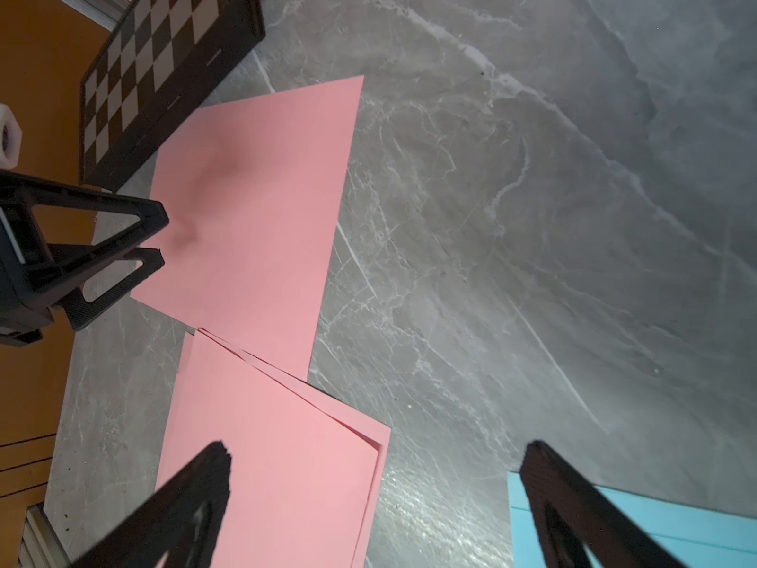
<question>Which lies nearer to the arm's fingertips, the black-and-grey checkered board located at (163, 26) or the pink paper located at (249, 178)?</question>
<answer>pink paper</answer>
